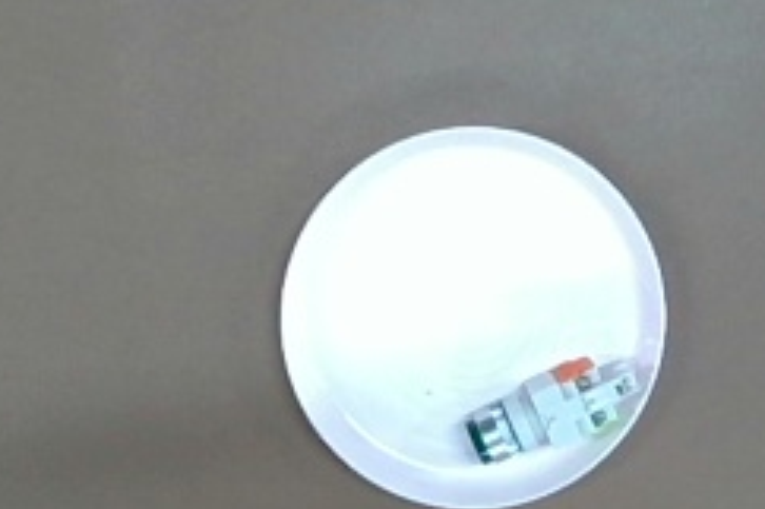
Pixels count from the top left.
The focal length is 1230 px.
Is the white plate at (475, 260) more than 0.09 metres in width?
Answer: Yes
